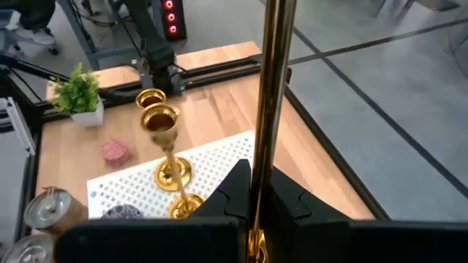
1. width of the pink mottled disc, in cm?
About 6.4 cm.
2. Estimate how far from the lens the candle stick holder near <159, 115> is. Measure in cm.
About 20.4 cm.
3. What's the distance to the pink mottled disc from the camera position, in cm?
About 61.0 cm.
